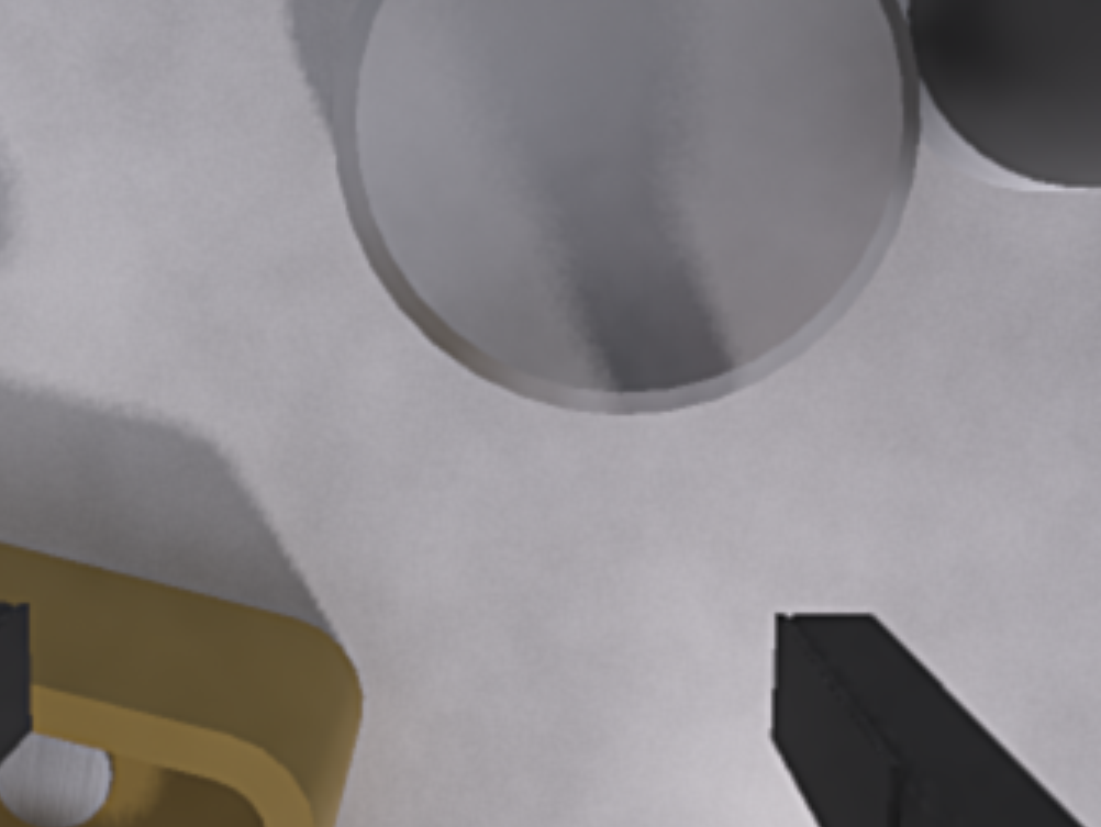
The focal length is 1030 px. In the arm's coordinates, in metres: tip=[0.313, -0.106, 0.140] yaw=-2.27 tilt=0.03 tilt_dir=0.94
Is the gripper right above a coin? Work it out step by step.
Coin: at (54, 782)
Spot straight below the gripper: (442, 522)
Offset right in the picture ≈ -0.070 m
Offset up in the picture ≈ -0.049 m
Picture right, in the arm's axes = (cos(yaw), sin(yaw)) = (cos(-2.27), sin(-2.27)) = (-0.644, -0.765)
Picture up, in the arm's axes = (-sin(yaw), cos(yaw)) = (0.765, -0.644)
Move = offset right × picture right + offset up × picture up = -0.070 × (-0.644, -0.765) + (-0.049) × (0.765, -0.644) = (0.008, 0.085) m
Target = tip + move = (0.313, -0.106) + (0.008, 0.085) = (0.321, -0.021) m
Distance to move = √(0.008² + 0.085²) = 0.085 m
Lined up (within 0.02 m)? 0.085 ≥ 0.02, so no
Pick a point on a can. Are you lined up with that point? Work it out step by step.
Can: at (627, 116)
Spot straight below the gripper: (442, 522)
Offset right in the picture ≈ 0.028 m
Offset up in the picture ≈ 0.069 m
Picture right, in the arm's axes = (cos(yaw), sin(yaw)) = (cos(-2.27), sin(-2.27)) = (-0.644, -0.765)
Picture up, in the arm's axes = (-sin(yaw), cos(yaw)) = (0.765, -0.644)
Move = offset right × picture right + offset up × picture up = 0.028 × (-0.644, -0.765) + 0.069 × (0.765, -0.644) = (0.035, -0.066) m
Target = tip + move = (0.313, -0.106) + (0.035, -0.066) = (0.348, -0.172) m
Distance to move = √(0.035² + (-0.066)²) = 0.075 m
Lined up (within 0.02 m)? 0.075 ≥ 0.02, so no
